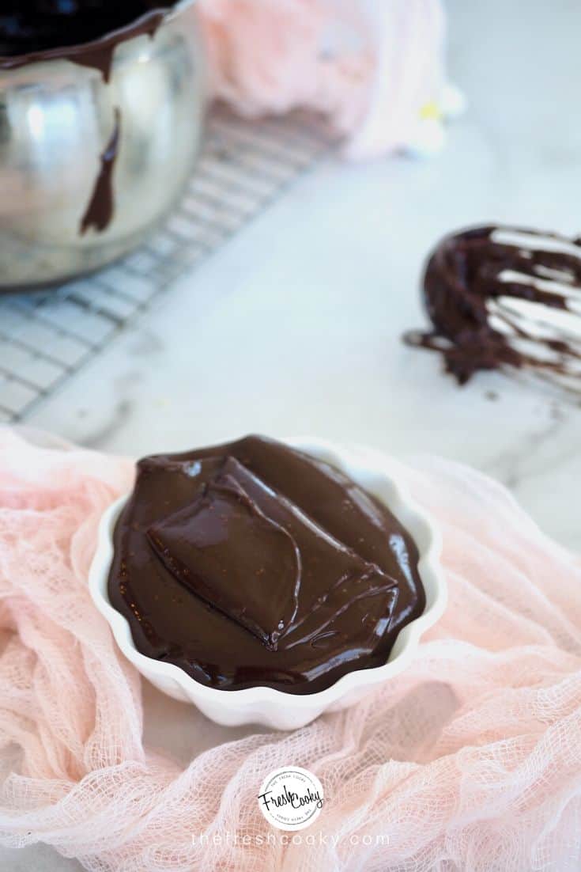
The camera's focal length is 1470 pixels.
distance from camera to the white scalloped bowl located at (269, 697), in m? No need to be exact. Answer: 0.45 m
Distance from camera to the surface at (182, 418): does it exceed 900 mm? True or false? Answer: False
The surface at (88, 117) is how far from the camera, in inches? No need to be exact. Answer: 22 in
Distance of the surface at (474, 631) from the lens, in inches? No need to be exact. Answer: 20 in
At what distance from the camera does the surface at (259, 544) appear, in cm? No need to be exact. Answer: 47 cm
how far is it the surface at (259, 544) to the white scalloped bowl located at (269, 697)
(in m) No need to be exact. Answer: 0.05 m
